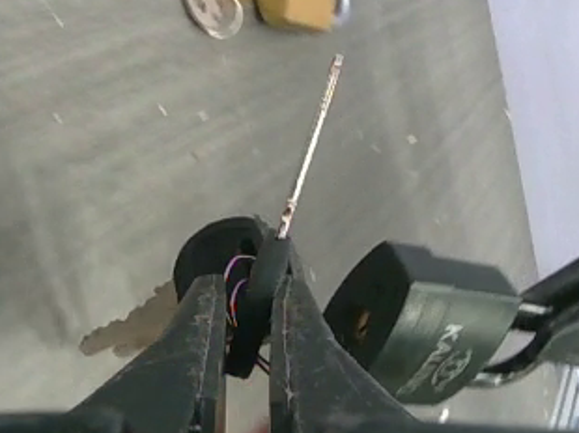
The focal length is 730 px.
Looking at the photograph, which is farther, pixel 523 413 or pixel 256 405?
pixel 523 413

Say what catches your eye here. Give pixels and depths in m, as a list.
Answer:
- key (262,295): 0.132 m

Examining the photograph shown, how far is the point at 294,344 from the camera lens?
0.344 feet

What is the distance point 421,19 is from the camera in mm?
447

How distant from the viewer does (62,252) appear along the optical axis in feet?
0.632

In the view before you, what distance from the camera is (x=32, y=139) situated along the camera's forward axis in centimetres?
18.7

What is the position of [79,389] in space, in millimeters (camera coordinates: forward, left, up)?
(194, 56, -46)

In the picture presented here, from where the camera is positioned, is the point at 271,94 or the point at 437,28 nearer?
the point at 271,94

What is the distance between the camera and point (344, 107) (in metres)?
0.347

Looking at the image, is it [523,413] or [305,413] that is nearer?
[305,413]

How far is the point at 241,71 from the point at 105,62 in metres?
0.072

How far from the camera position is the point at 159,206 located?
228mm

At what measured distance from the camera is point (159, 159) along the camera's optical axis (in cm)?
22.9

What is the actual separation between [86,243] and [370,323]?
8.3cm

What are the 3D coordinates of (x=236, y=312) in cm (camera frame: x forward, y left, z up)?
(13.0, 1.0, -1.7)

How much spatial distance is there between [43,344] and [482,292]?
0.402 ft

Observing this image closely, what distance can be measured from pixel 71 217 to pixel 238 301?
82mm

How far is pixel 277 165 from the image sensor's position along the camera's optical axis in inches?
11.45
